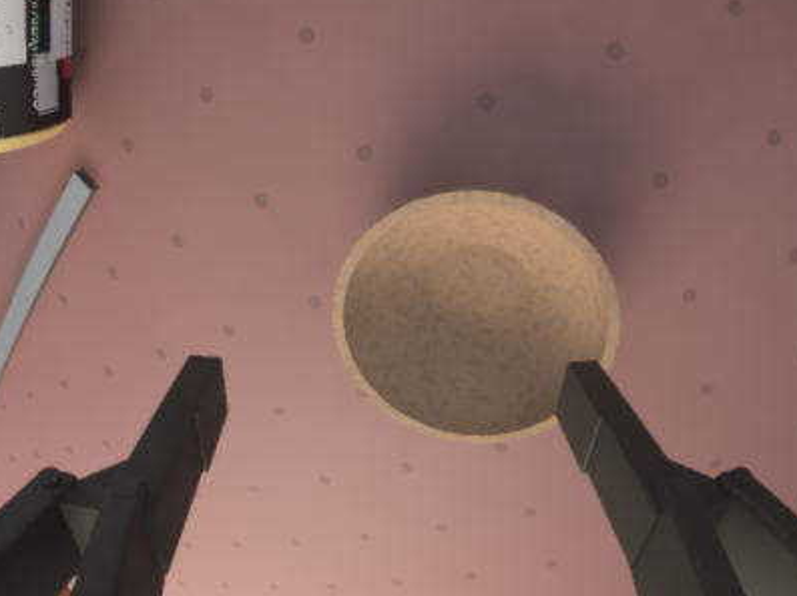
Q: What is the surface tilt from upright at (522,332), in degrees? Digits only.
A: 61
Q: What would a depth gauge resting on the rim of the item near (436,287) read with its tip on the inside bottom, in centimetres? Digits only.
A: 2.6
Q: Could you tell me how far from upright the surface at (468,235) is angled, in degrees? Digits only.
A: 60
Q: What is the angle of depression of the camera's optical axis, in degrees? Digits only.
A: 60
